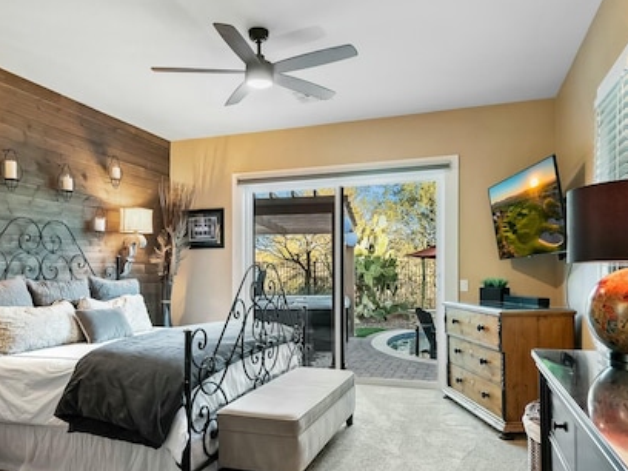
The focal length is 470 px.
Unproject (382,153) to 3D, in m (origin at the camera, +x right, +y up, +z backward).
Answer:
(0.70, 0.83, -4.92)

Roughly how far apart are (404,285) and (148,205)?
302 centimetres

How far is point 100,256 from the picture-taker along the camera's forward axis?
4.60 meters

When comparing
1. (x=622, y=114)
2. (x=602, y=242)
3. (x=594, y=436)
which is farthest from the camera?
(x=622, y=114)

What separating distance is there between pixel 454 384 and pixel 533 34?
2858mm

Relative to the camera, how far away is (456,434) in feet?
11.1

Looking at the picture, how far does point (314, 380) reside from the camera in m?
3.23

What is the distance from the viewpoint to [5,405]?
8.87 ft

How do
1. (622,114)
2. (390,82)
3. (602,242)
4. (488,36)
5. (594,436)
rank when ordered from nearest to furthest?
(594,436), (602,242), (622,114), (488,36), (390,82)

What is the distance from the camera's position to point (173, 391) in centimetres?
232

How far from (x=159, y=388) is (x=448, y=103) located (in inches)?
144

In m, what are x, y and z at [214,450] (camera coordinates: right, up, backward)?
(-0.57, -1.24, -2.62)

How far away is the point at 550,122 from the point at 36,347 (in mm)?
4576

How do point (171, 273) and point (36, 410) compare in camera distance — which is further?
point (171, 273)

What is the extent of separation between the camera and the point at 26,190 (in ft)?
12.7

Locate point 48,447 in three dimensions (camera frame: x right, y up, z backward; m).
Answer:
(-1.58, -1.26, -2.68)

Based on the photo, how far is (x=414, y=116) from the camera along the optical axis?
484cm

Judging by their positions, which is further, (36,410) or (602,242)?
(36,410)

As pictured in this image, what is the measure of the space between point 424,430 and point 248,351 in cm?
149

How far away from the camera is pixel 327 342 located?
5228mm

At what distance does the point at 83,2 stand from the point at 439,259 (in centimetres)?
363

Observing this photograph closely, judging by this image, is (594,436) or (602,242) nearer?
(594,436)

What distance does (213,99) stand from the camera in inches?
172
